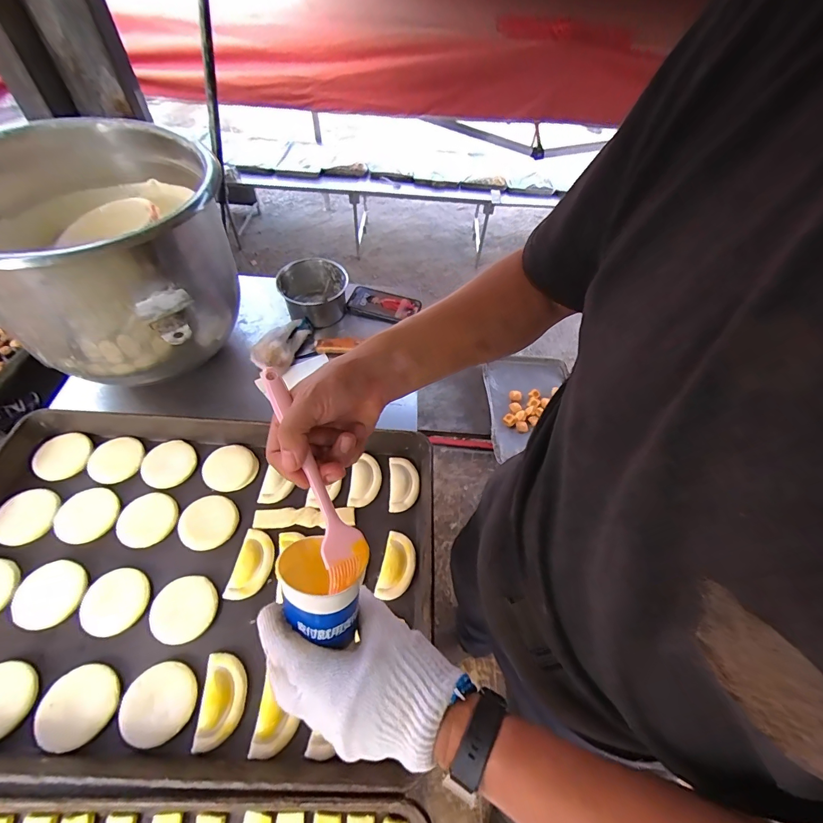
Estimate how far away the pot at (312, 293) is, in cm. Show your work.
Edges: (275, 282), (349, 282)
Real size across the line of sight ≈ 14.5 cm
Size in pixels = 349 - 275 = 74 px
Focal length ≈ 390 px
Distance = focal length × real size / size in pixels = 390 × 14.5 / 74 = 76.4 cm
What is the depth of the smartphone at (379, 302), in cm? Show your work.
Edges: (349, 296), (416, 313)
Real size across the line of sight ≈ 14.4 cm
Size in pixels = √((416 - 349)² + (313 - 296)²) = 69 px
Distance = focal length × real size / size in pixels = 390 × 14.4 / 69 = 81.4 cm
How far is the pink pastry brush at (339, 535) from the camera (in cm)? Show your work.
Edges: (271, 368), (345, 590)
Real size across the line of sight ≈ 19.1 cm
Size in pixels = √((345 - 271)² + (590 - 368)²) = 234 px
Distance = focal length × real size / size in pixels = 390 × 19.1 / 234 = 31.8 cm
